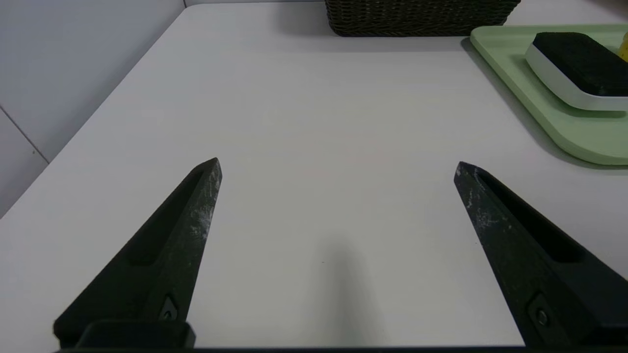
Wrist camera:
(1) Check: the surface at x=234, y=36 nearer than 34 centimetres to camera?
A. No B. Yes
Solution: A
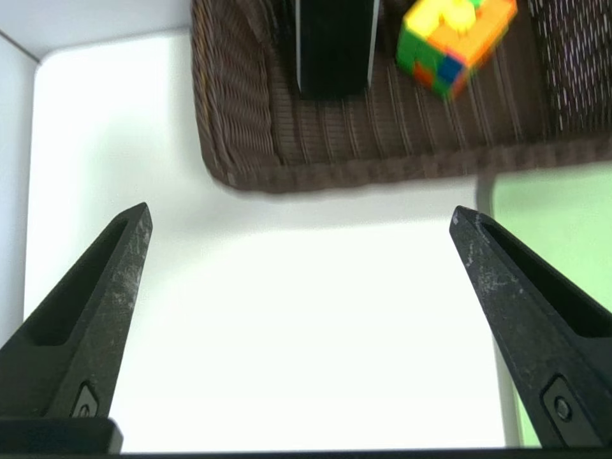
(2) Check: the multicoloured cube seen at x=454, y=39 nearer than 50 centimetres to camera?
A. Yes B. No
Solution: A
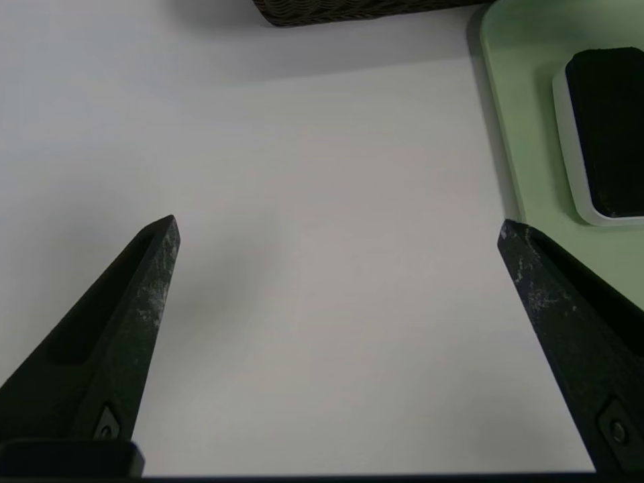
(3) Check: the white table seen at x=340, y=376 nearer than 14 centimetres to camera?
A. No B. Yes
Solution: A
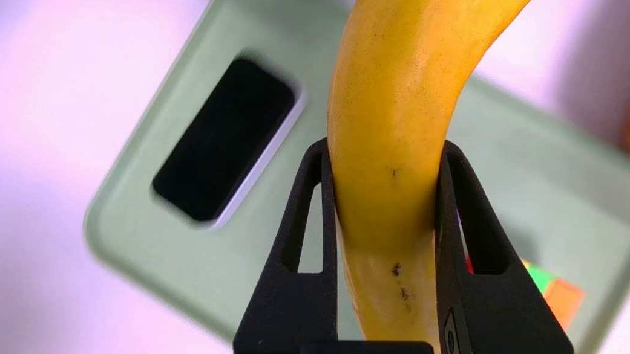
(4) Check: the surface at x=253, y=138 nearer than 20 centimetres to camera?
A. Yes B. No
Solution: B
